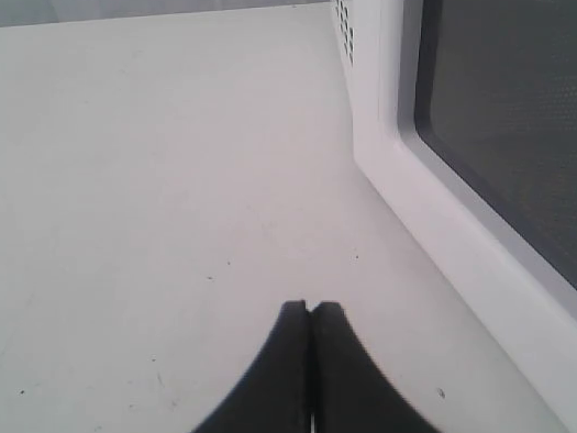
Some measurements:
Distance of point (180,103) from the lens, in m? 0.504 m
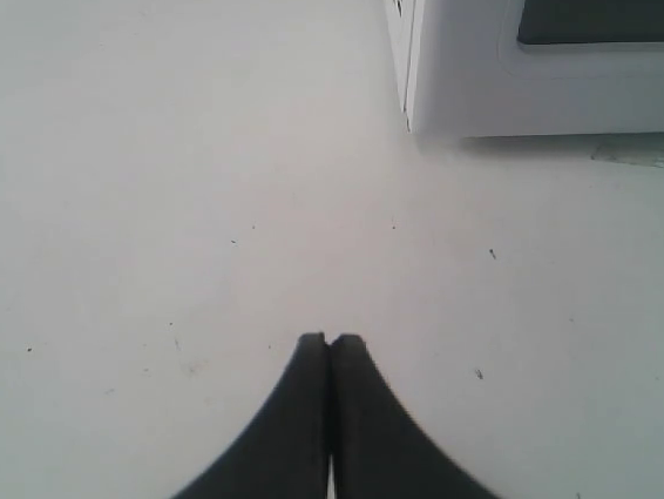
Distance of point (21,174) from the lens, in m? 0.365 m
